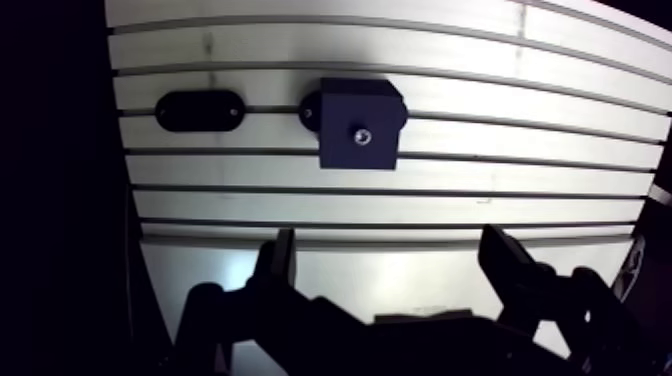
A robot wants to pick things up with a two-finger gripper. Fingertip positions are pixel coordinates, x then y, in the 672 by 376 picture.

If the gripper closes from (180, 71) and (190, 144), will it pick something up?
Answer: Yes

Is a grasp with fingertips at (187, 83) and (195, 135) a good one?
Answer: Yes

